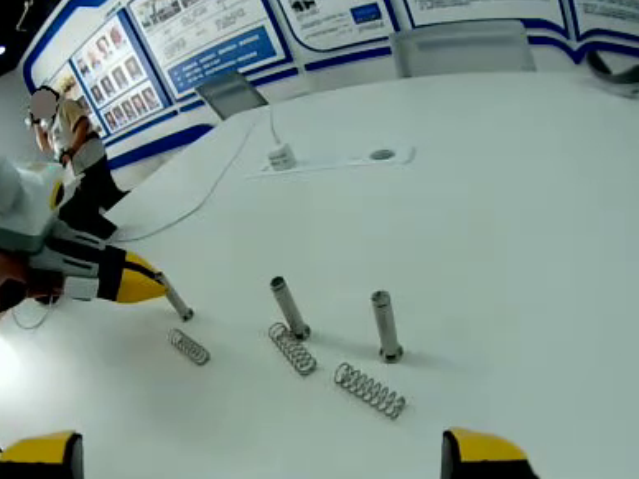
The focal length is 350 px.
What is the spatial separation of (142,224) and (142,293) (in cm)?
37.0

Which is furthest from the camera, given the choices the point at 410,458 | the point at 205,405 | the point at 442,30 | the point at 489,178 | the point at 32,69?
the point at 32,69

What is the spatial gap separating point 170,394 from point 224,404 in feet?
0.185

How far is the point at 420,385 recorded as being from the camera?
0.661 feet

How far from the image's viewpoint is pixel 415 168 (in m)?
0.445

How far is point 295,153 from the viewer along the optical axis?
2.055ft

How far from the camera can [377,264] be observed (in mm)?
313

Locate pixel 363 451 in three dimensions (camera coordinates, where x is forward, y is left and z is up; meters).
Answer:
(0.175, -0.030, -0.122)

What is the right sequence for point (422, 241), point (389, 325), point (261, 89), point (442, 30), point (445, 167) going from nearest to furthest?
point (389, 325) < point (422, 241) < point (445, 167) < point (442, 30) < point (261, 89)

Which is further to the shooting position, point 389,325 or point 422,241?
point 422,241

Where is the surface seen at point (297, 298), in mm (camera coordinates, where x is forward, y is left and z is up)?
(305, 19, -53)

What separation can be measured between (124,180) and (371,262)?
397.6 cm

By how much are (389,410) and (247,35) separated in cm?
251.2

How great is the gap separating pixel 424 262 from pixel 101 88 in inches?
144.86

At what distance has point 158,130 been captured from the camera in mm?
2905

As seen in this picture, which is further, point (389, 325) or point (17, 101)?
point (17, 101)

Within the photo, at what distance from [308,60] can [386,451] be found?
234.9 cm

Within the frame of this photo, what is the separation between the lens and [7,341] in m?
0.407

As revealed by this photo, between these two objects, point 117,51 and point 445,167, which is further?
point 117,51

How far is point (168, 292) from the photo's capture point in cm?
29.9

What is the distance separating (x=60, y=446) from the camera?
64 mm

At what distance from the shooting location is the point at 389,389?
0.206 metres

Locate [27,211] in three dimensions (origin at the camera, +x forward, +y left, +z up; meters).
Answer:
(0.193, 0.217, 0.028)
